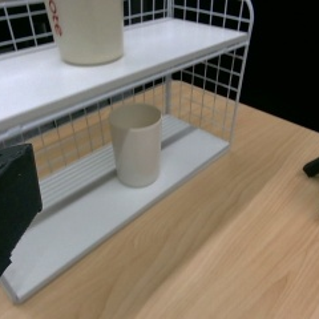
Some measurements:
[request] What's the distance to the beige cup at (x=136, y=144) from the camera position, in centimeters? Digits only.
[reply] 36.8
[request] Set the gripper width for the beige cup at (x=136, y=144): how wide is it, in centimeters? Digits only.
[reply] 6.4
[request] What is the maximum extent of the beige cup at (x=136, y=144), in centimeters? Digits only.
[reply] 11.8
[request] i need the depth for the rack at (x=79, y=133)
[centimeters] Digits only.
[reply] 56.1
